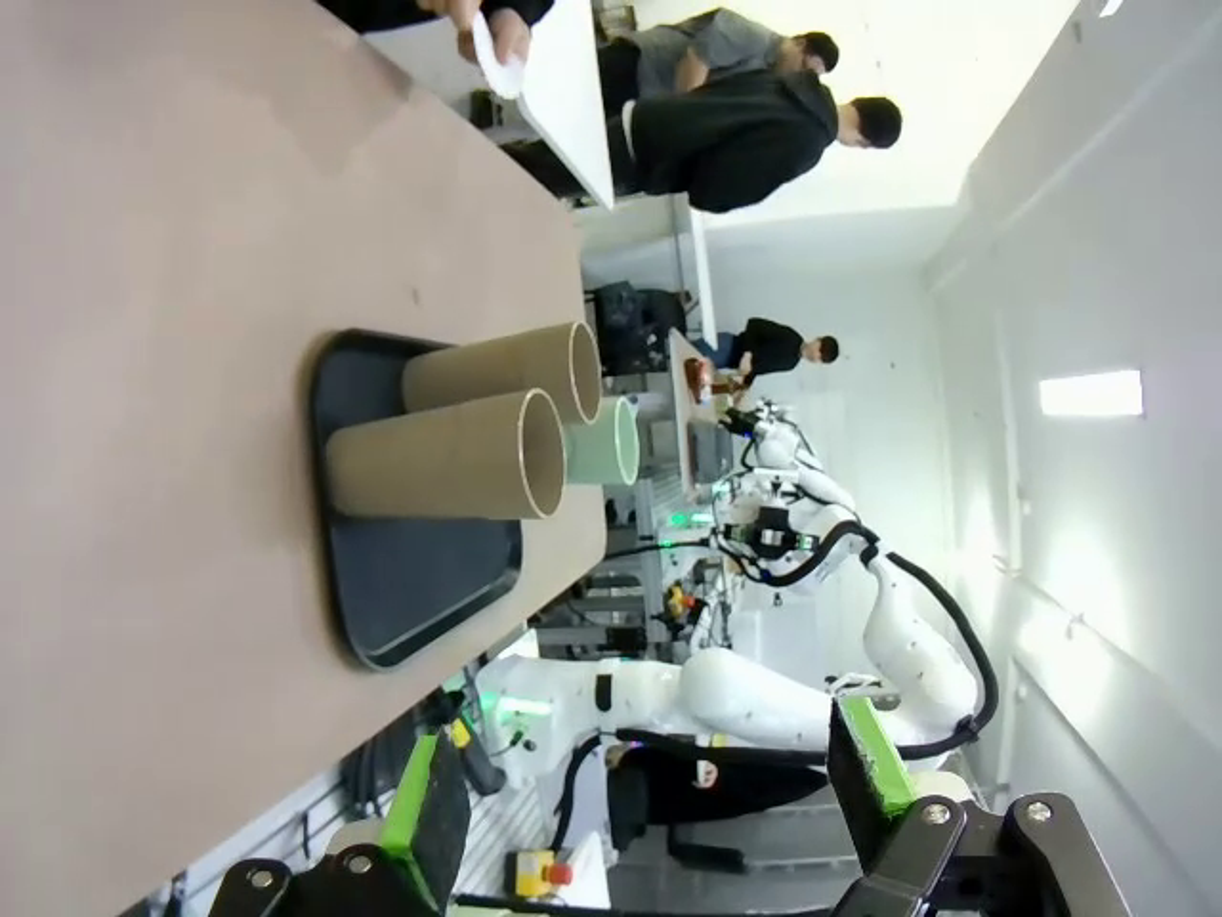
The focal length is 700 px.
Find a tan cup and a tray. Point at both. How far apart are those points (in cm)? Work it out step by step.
Tan cup: at (478, 459), depth ≈ 42.6 cm
Tray: at (405, 577), depth ≈ 56.6 cm
Gap in the image plane ≈ 13.2 cm
Depth gap = 56.6 - 42.6 = 14.0 cm
Distance = √(gap in the image plane² + depth gap²) = √(13.2² + 14.0²) = 19.2 cm
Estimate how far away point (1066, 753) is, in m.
2.967
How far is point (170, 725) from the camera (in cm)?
30.7
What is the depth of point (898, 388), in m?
5.247
